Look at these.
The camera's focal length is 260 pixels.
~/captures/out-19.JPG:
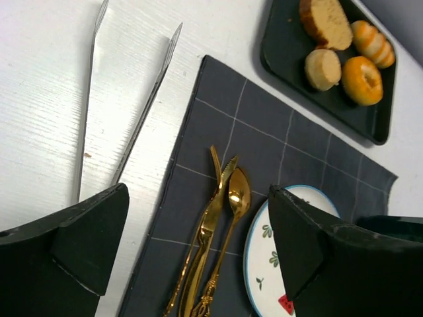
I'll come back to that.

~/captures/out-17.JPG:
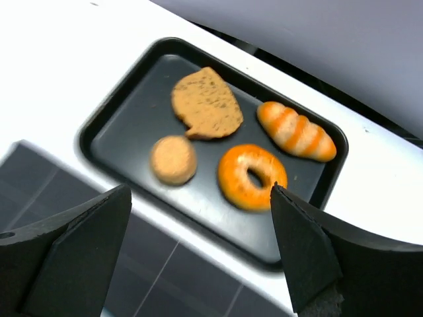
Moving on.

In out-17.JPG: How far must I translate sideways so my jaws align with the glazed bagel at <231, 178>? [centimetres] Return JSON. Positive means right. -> {"right_cm": 3.1}
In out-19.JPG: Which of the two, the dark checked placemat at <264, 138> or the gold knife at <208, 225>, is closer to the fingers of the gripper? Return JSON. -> {"estimate": "gold knife"}
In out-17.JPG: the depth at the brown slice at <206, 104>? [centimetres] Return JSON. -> {"estimate_cm": 38.0}
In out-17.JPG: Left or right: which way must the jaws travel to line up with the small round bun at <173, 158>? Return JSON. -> {"estimate": "left"}
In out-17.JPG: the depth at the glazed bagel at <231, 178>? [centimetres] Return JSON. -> {"estimate_cm": 33.7}
